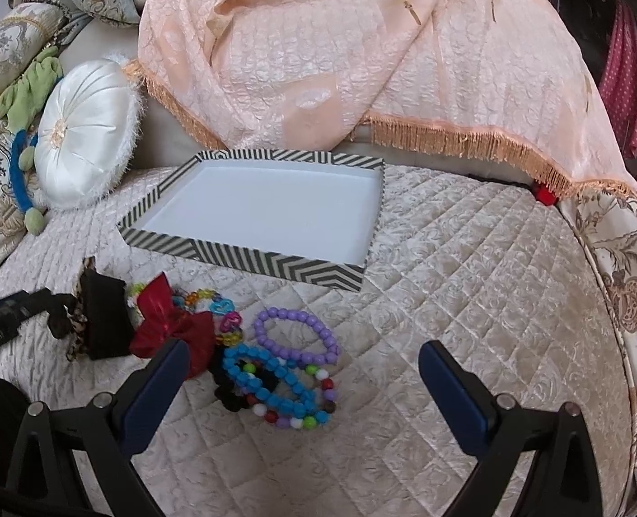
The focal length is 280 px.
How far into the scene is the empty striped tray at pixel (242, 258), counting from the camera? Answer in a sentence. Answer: The depth of the empty striped tray at pixel (242, 258) is 26.8 cm.
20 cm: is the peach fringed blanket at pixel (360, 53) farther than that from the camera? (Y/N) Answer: Y.
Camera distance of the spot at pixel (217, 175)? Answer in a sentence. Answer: The camera sees the spot at pixel (217, 175) at a depth of 44.4 cm.
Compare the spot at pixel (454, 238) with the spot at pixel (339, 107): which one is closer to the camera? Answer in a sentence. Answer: For the spot at pixel (454, 238) versus the spot at pixel (339, 107), closer to the camera is the spot at pixel (454, 238).
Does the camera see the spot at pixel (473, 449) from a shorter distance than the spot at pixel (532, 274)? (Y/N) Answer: Y.
